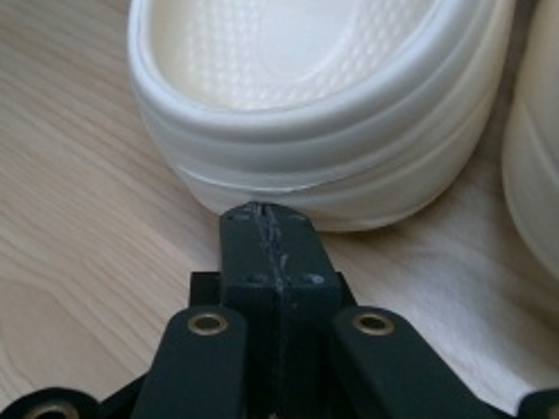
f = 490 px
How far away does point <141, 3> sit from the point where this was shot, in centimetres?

About 11.3 cm.

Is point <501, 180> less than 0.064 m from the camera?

No

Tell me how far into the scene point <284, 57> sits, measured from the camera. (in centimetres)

Around 12.0 cm.

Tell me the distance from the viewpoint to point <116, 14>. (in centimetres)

Estimated at 19.5 cm.

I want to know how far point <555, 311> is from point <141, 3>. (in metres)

Around 0.118 m, point to point.

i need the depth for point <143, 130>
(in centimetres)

Around 16.4 cm.

